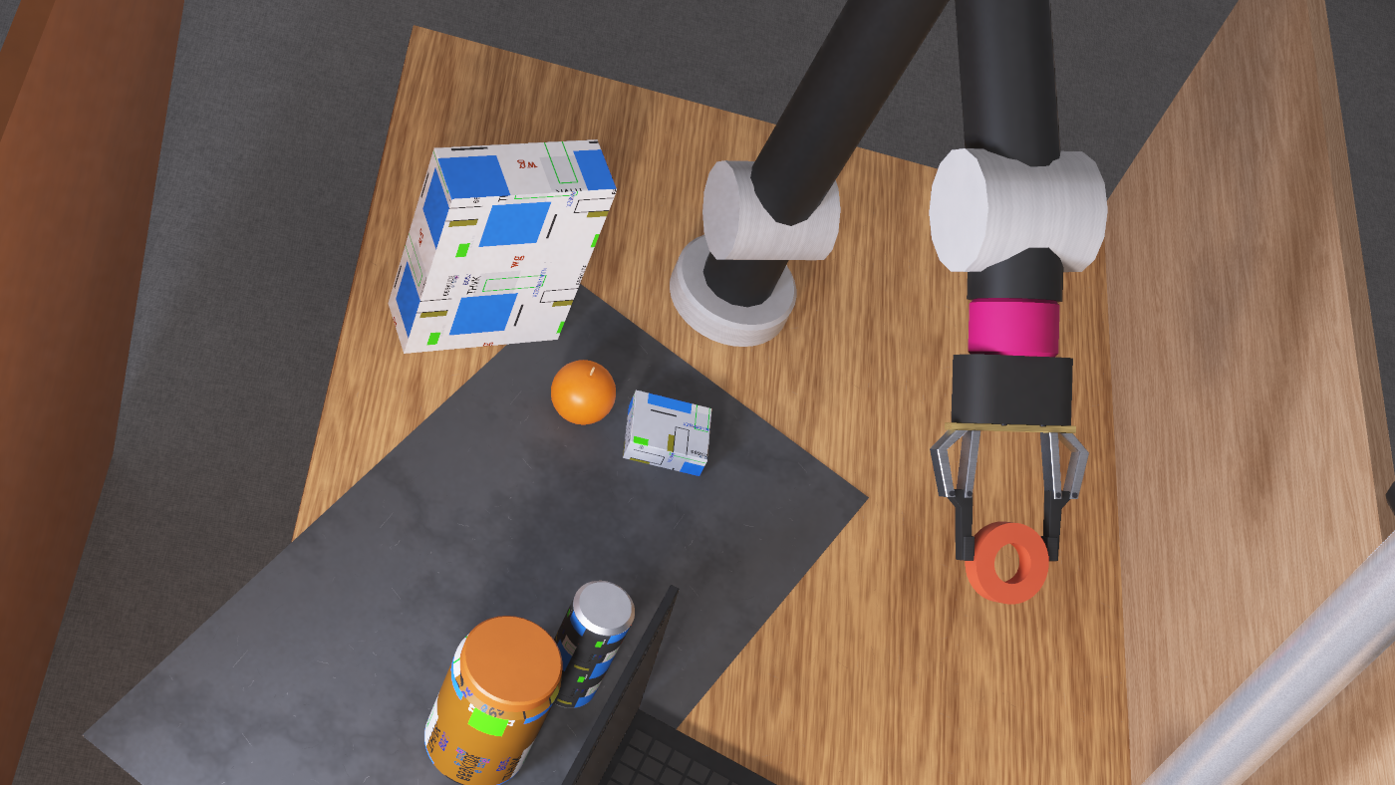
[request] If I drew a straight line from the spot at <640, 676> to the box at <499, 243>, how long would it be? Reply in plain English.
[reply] The estimated distance from the box at <499, 243> to the spot at <640, 676> is 0.44 m.
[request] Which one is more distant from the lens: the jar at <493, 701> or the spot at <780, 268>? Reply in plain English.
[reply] As for the jar at <493, 701> and the spot at <780, 268>, the farther away is the spot at <780, 268>.
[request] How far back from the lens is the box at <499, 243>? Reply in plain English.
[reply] Looking through the camera, the box at <499, 243> is about 2.03 m away.
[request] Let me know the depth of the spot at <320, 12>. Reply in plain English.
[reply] The distance from the camera to the spot at <320, 12> is 3.67 m.
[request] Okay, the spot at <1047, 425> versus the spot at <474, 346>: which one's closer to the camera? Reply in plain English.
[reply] Of the spot at <1047, 425> and the spot at <474, 346>, nearest the camera position is the spot at <1047, 425>.
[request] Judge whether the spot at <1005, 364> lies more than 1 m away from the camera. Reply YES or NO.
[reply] YES
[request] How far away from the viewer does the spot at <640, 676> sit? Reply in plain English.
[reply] The distance from the camera to the spot at <640, 676> is 1.82 m.
